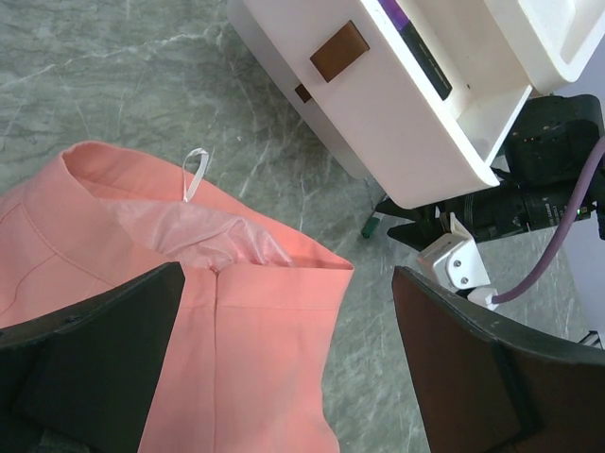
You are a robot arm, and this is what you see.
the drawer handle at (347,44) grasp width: 2.0 cm
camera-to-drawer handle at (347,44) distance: 22.6 cm
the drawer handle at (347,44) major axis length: 3.5 cm
